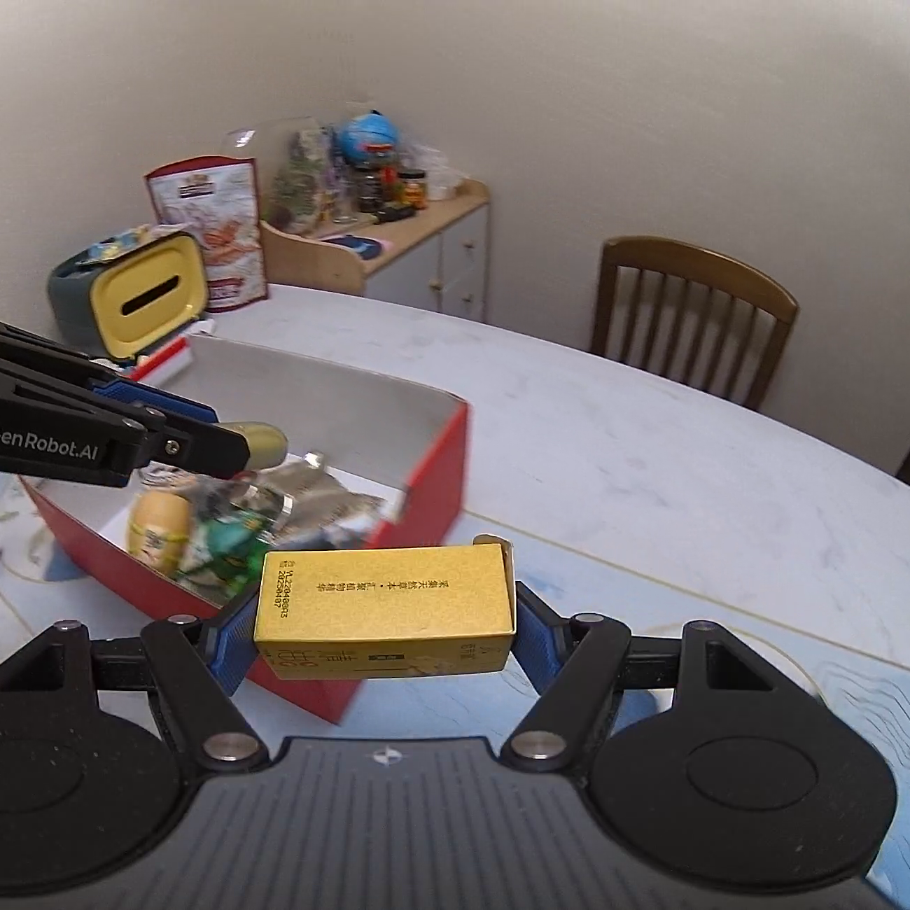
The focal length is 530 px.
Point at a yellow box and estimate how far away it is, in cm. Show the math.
Pixel: (423, 611)
Endpoints: (256, 618), (513, 601)
Span in the image = √((513 − 256)² + (618 − 601)²) = 258 px
Actual span ≈ 6.3 cm
Distance = focal length × actual span / span in the image = 530 × 6.3 / 258 = 12.9 cm
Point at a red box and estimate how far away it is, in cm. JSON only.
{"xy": [400, 434], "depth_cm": 40.3}
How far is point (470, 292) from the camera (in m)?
1.18
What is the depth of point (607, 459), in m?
0.46
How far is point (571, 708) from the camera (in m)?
0.06
